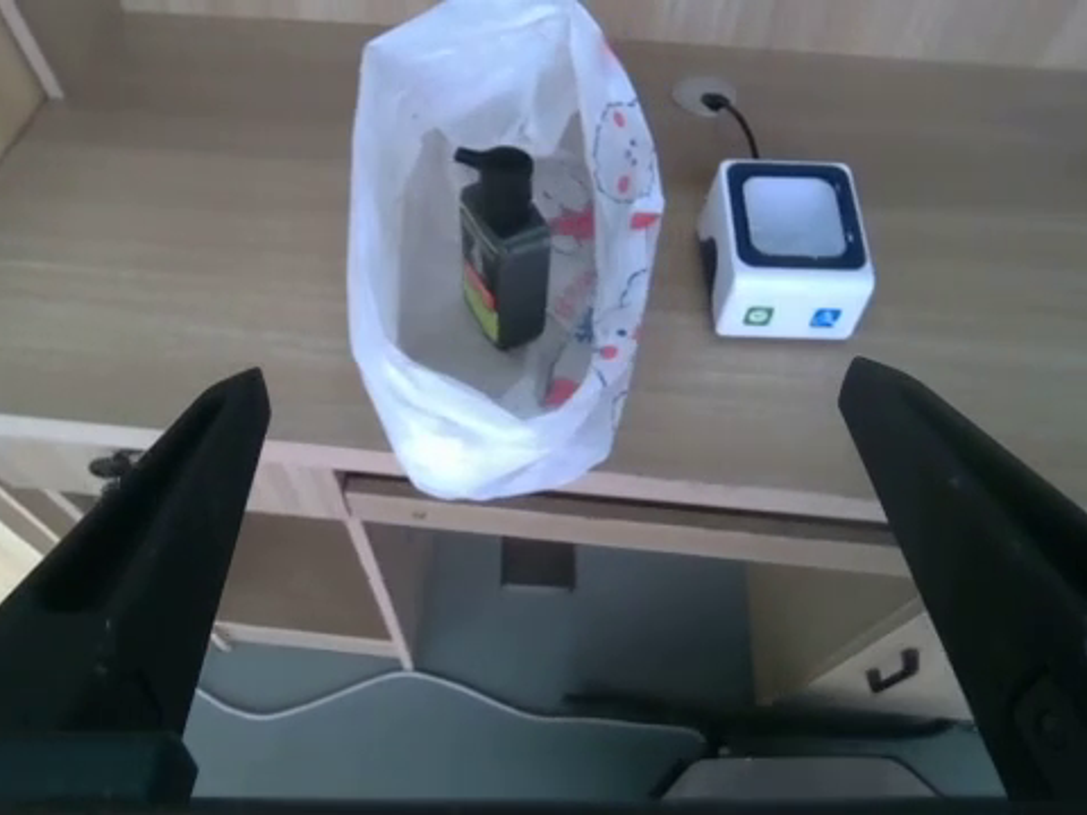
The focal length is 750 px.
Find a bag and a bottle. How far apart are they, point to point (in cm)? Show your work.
Bag: at (494, 71), depth ≈ 56.5 cm
Bottle: at (506, 227), depth ≈ 44.3 cm
Gap across the image ≈ 15.1 cm
Depth gap = 56.5 - 44.3 = 12.2 cm
Straight-line distance = sqrt(gap across the image^2 + depth gap^2) = sqrt(15.1^2 + 12.2^2) = 19.4 cm
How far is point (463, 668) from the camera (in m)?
1.11
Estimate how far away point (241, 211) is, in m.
0.60
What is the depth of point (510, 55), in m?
0.56
